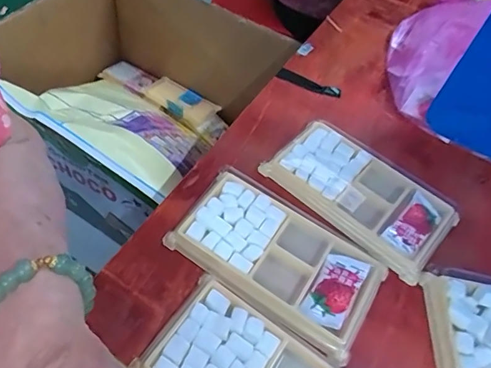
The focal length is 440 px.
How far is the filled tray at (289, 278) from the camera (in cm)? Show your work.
Endpoints: (197, 203), (363, 319)
Physical size ≈ 14.1 cm
Size in pixels = √((363 − 197)² + (319 − 203)²) = 203 px
Distance from the camera = focal length × physical size / size in pixels = 440 × 14.1 / 203 = 30.6 cm
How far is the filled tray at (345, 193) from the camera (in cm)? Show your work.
Endpoints: (290, 141), (435, 250)
Physical size ≈ 14.4 cm
Size in pixels = √((435 − 290)² + (250 − 141)²) = 181 px
Distance from the camera = focal length × physical size / size in pixels = 440 × 14.4 / 181 = 35.0 cm
